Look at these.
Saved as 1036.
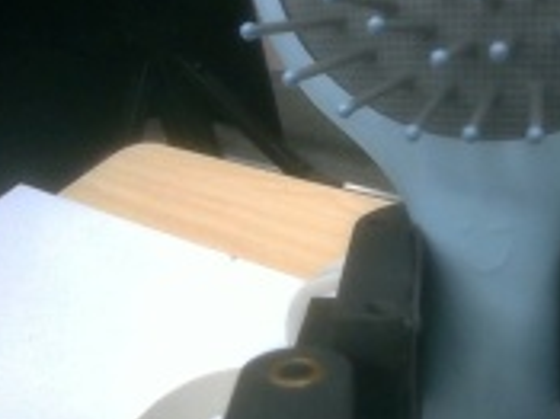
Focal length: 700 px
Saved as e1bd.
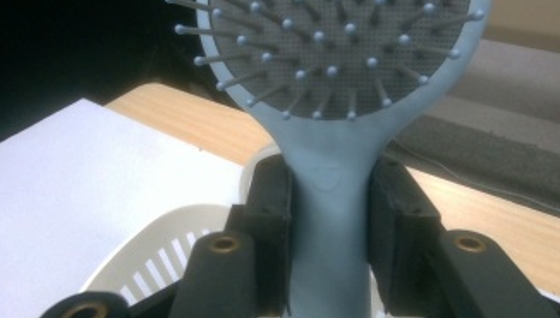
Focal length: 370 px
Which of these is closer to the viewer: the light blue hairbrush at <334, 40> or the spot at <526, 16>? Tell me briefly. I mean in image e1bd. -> I'd say the light blue hairbrush at <334, 40>.
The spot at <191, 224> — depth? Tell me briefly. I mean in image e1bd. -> The depth is 7.6 inches.
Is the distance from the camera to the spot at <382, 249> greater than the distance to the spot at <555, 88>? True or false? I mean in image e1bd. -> False
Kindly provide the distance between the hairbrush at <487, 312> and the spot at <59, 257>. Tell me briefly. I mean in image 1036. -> 15.8 inches or so.
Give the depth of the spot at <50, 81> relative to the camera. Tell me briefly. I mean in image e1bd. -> Maybe 39.0 inches.
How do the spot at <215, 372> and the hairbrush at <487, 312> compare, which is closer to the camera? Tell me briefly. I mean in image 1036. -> The hairbrush at <487, 312> is nearer the lens.
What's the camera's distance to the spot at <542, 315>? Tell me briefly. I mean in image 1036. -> The camera is 3.4 inches from the spot at <542, 315>.
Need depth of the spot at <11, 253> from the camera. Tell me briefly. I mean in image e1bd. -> 11.8 inches.
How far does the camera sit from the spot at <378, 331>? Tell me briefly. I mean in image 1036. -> The spot at <378, 331> sits about 2.9 inches away.
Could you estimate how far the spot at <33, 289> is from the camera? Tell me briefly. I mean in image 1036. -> It's 17.2 inches away.
